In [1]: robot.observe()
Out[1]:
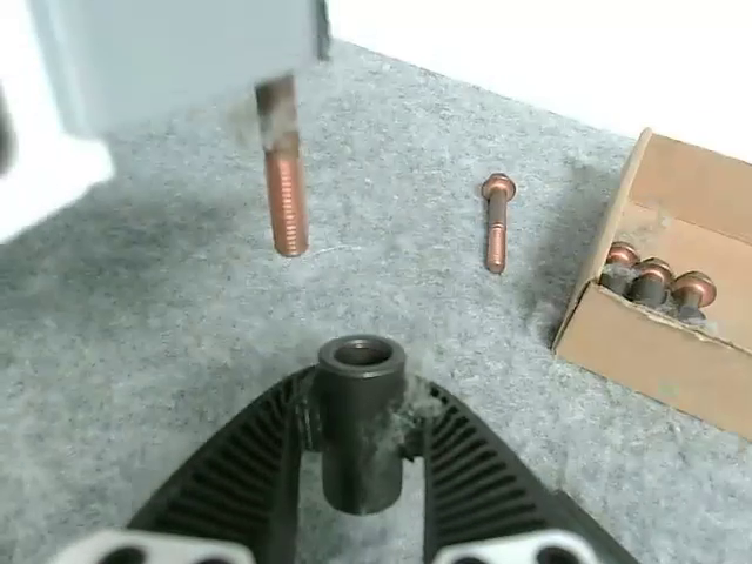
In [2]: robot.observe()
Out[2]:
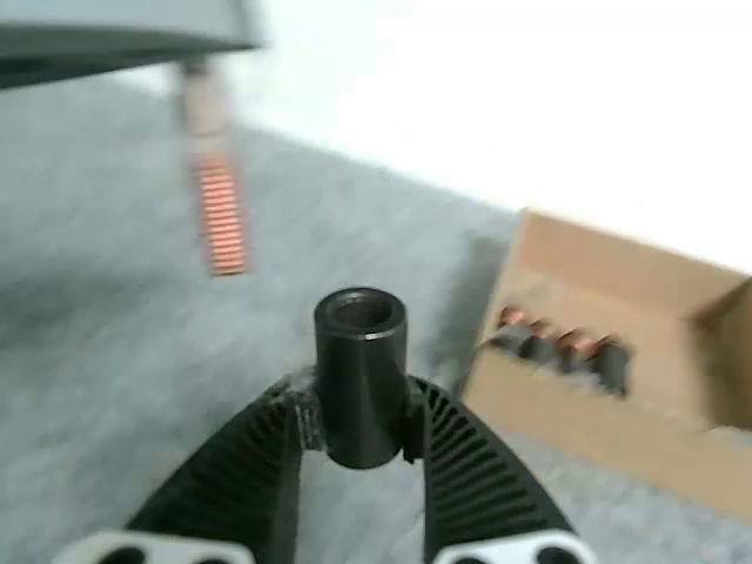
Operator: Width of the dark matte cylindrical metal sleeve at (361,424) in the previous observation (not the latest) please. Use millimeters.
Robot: 16 millimetres
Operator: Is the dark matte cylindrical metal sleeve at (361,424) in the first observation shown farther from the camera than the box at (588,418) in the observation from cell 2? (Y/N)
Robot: N
